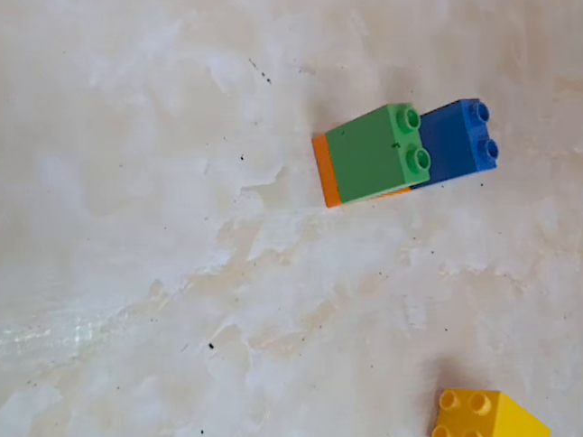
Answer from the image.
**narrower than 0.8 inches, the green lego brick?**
Nope.

